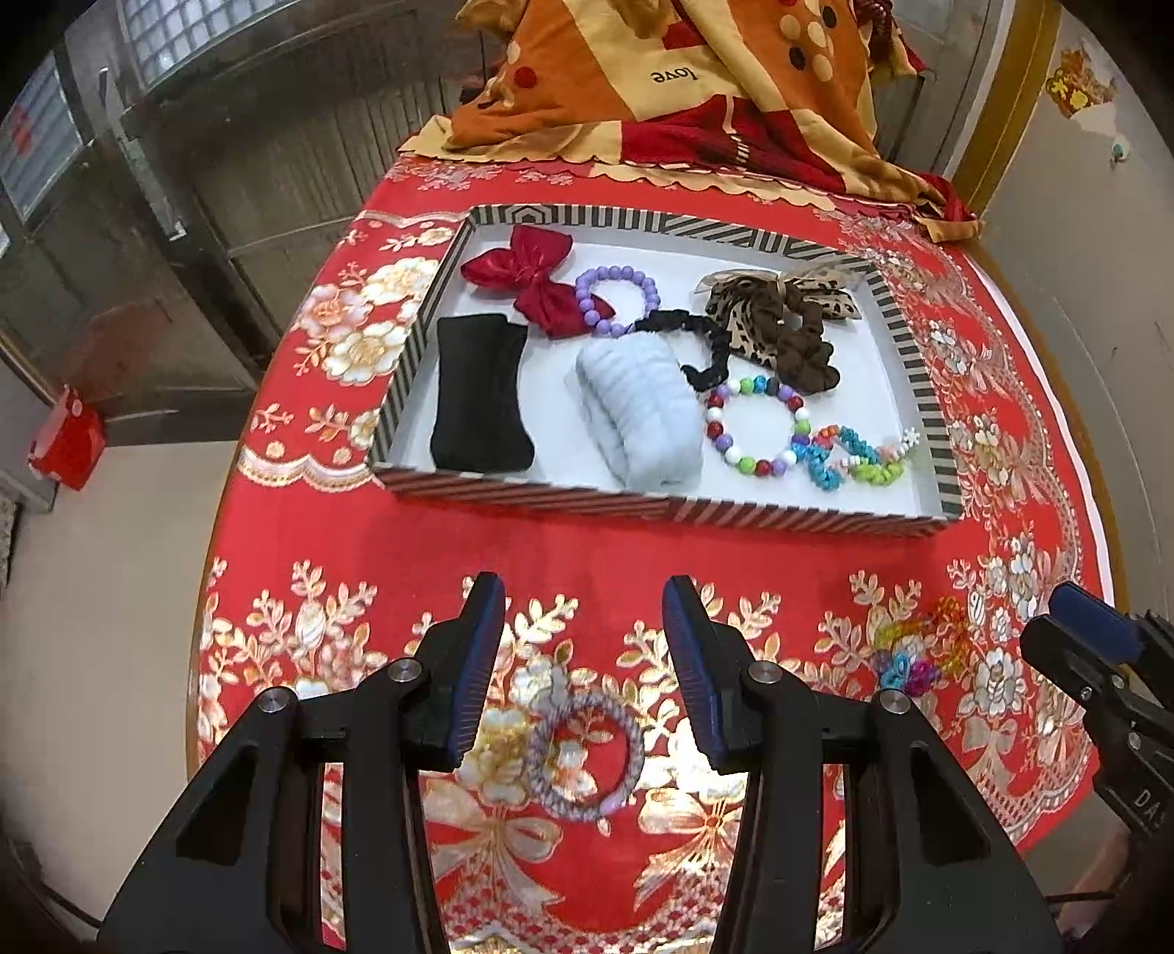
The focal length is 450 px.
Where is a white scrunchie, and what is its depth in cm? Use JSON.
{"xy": [646, 422], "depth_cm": 21.1}
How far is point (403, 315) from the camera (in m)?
0.292
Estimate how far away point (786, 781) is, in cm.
5.1
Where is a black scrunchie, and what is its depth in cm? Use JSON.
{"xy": [674, 319], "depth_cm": 27.2}
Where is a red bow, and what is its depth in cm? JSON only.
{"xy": [519, 269], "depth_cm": 27.8}
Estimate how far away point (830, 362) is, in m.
0.278
